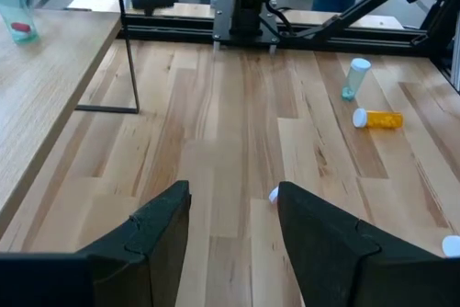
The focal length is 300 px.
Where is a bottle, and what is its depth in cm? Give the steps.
Location: (360, 63)
Edge pixels: (342, 98), (363, 59)
Size in the image = √((363 − 342)² + (98 − 59)²) = 44 px
True size ≈ 6.4 cm
Depth = focal length × true size / size in the image = 300 × 6.4 / 44 = 43.6 cm
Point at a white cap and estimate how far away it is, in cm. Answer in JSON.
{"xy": [458, 248], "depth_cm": 29.2}
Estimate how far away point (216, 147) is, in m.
0.39
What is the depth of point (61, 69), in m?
0.25
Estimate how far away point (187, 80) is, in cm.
49.2
